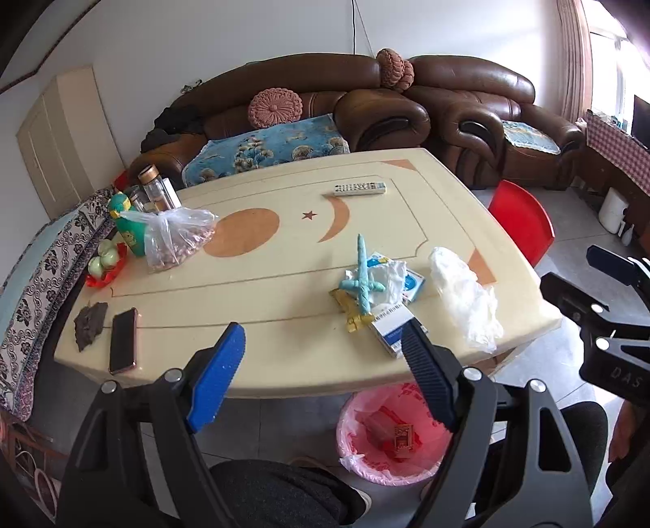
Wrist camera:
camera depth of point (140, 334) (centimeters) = 41
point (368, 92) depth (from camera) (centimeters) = 129
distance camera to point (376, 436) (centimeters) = 59
